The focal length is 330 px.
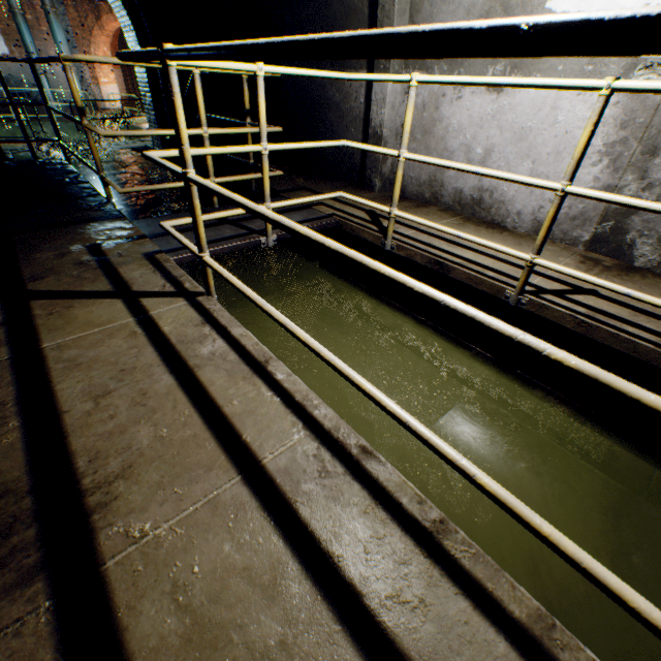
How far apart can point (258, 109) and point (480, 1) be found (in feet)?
7.99

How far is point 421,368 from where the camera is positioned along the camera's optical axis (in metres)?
3.18

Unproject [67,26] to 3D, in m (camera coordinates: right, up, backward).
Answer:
(-12.61, 14.59, -15.85)

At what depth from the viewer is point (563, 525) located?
6.78 feet

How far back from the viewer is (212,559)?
974 mm

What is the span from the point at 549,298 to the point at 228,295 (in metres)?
3.30

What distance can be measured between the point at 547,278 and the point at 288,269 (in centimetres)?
307

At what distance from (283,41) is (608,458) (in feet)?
9.99

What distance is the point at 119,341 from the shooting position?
1.75 meters

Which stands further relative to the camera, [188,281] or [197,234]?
[188,281]

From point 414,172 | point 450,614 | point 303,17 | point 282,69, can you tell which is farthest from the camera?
point 303,17

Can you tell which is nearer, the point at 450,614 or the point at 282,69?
the point at 450,614

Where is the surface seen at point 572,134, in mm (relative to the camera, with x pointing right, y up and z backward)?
(2153, 1740, -2938)

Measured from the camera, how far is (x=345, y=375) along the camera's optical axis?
49.3 inches

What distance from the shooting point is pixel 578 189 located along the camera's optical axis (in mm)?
1936

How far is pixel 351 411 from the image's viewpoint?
2709 millimetres

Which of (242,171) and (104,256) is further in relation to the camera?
(242,171)

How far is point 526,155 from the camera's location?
10.7 feet

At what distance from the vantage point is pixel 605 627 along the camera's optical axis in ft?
5.49

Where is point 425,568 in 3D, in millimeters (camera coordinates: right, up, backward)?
(281, -708, -983)

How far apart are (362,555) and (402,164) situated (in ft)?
9.03

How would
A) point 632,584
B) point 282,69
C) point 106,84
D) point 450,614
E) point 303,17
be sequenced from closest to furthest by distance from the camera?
1. point 450,614
2. point 632,584
3. point 282,69
4. point 303,17
5. point 106,84

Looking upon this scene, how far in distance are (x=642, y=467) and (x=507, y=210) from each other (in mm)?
2600
